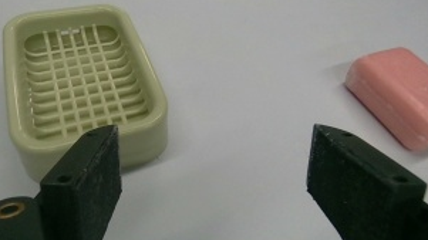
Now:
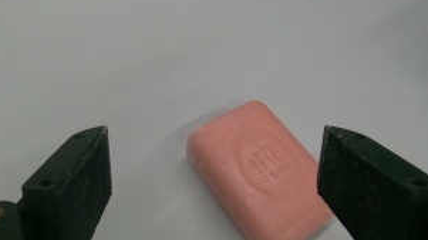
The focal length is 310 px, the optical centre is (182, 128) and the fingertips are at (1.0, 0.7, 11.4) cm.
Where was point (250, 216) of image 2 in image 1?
[411, 109]
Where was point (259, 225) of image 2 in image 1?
[419, 114]
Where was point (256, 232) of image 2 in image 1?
[416, 120]
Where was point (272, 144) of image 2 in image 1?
[417, 71]
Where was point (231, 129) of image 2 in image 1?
[386, 60]
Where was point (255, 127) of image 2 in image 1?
[403, 61]
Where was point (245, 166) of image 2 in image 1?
[402, 80]
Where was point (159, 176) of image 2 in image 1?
[324, 92]
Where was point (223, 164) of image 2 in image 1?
[387, 77]
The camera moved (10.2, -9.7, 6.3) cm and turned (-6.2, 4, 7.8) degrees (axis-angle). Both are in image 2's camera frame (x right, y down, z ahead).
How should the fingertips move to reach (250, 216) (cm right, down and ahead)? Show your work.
Match in image 1: (411, 109)
Lens distortion: small
With the camera's turn undone = (411, 109) rotated by (6.2, -4, -7.8) degrees = (376, 48)
Parallax in y = 48 - 216 = -168 px
Pixels from centre = 48 - 128 = -80 px
Depth = (focal length · move down - pixels from centre · move ahead) / parallax = (310 · (-9.7) - (-80) · 6.3) / (-168) = (-3007 - (-504)) / (-168) = -2503 / (-168) = 14.9 cm
Right of the camera = (x - centre x) · depth / focal length = (250 - 182) · 14.9 / 310 = 3.3 cm
Down from the camera = (y - centre y) · depth / focal length = (216 - 128) · 14.9 / 310 = 4.2 cm
From the fingertips = (right, down, depth) - fingertips = (3.3, 4.2, 14.9) - (1.0, 0.7, 11.4) = (2.3, 3.5, 3.5) cm
Between the fingers? no
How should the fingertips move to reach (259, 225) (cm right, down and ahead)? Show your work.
Match in image 1: (419, 114)
Lens distortion: small
With the camera's turn undone = (419, 114) rotated by (6.2, -4, -7.8) degrees = (384, 52)
Parallax in y = 52 - 225 = -173 px
Pixels from centre = 52 - 128 = -76 px
Depth = (focal length · move down - pixels from centre · move ahead) / parallax = (310 · (-9.7) - (-76) · 6.3) / (-173) = (-3007 - (-478.8)) / (-173) = -2528.2 / (-173) = 14.6 cm
Right of the camera = (x - centre x) · depth / focal length = (259 - 182) · 14.6 / 310 = 3.6 cm
Down from the camera = (y - centre y) · depth / focal length = (225 - 128) · 14.6 / 310 = 4.6 cm
From the fingertips = (right, down, depth) - fingertips = (3.6, 4.6, 14.6) - (1.0, 0.7, 11.4) = (2.6, 3.9, 3.2) cm
Between the fingers? no
